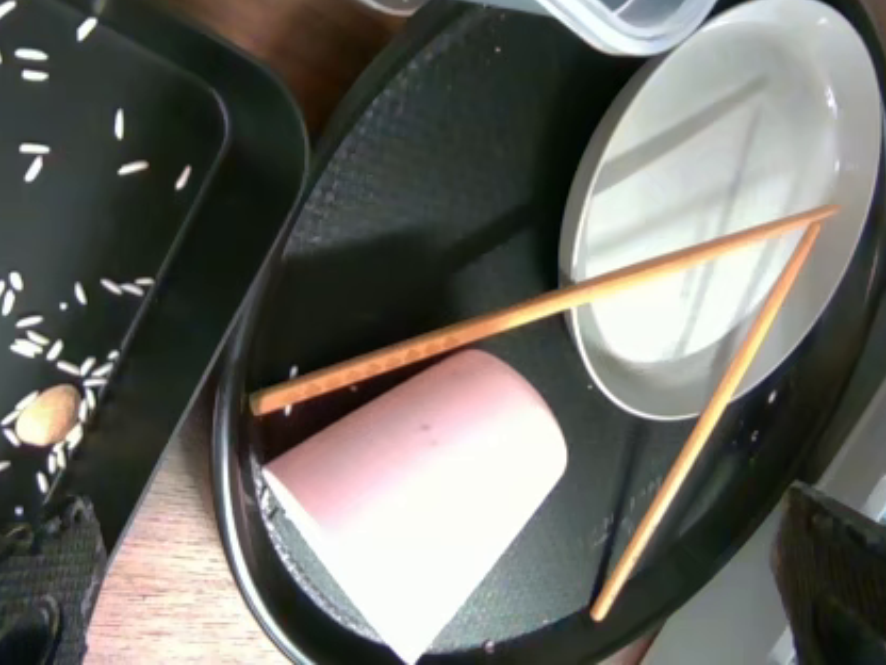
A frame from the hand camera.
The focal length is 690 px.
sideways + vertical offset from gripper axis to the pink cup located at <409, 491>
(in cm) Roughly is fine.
Left 1 cm; down 7 cm

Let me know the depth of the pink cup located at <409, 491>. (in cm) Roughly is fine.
20 cm

